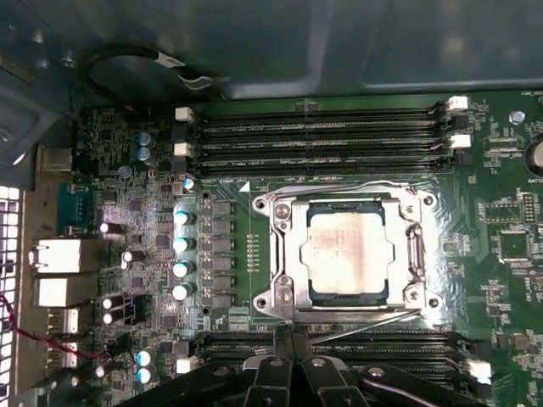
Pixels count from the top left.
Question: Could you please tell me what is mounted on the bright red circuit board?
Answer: The circuit board is actually green, and it holds a processor in a metal frame, memory slots and many small components.

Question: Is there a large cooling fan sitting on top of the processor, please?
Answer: No, the top of the processor is uncovered.

Question: What distance is the motherboard socket at pixel (280, 255) from the camera at?
Answer: 7.3 in

Question: How far is point (212, 138) from the motherboard socket at pixel (280, 255)?
Answer: 3.1 in

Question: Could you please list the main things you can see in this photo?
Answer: I can see a circuit board, a processor in a metal socket frame, black memory slots, capacitors, ports, a thin red wire, a metal case and part of a black gripper.

